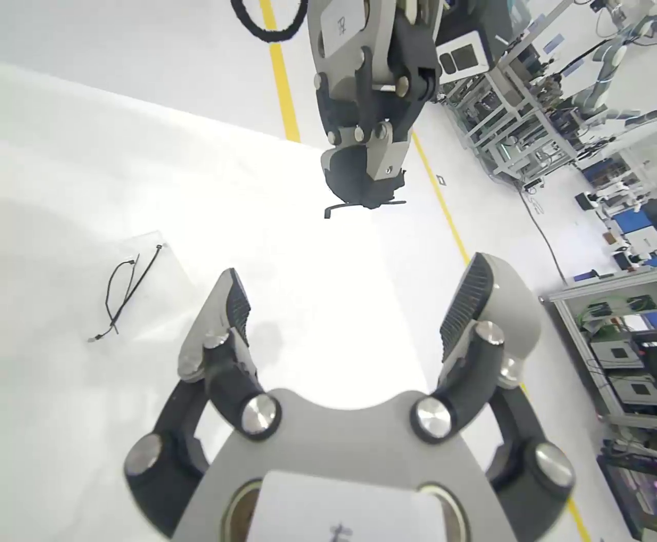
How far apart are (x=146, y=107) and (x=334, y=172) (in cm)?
40.2

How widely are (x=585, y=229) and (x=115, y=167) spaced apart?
6545 mm

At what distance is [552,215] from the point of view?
3965 millimetres

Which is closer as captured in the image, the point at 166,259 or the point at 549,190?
the point at 166,259

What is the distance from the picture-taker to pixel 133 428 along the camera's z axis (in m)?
0.224

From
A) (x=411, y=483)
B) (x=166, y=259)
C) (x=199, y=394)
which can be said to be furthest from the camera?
(x=166, y=259)

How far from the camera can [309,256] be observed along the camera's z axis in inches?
16.47

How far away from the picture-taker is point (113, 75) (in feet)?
3.437

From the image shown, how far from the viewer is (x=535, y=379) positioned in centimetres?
193.3

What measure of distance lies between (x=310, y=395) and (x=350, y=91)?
0.358 metres

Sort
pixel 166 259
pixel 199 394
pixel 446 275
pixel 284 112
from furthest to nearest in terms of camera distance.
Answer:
pixel 446 275 → pixel 284 112 → pixel 166 259 → pixel 199 394

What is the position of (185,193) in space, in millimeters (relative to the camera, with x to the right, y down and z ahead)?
(-242, -89, 338)

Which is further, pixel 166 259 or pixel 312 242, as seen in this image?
pixel 312 242

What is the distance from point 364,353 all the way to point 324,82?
383 mm

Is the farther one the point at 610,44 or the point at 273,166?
the point at 610,44

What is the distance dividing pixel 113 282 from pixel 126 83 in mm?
1388

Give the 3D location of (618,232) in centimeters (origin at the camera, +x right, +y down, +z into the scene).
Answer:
(564.0, -44.6, 475.7)

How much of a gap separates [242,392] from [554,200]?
5922 millimetres

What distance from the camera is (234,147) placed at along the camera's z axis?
421 mm

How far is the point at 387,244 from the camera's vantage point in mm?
1622

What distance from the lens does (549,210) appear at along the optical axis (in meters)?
4.008

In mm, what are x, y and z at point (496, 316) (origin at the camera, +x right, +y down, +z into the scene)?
(53, 22, 81)

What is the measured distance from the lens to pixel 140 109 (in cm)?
35.4
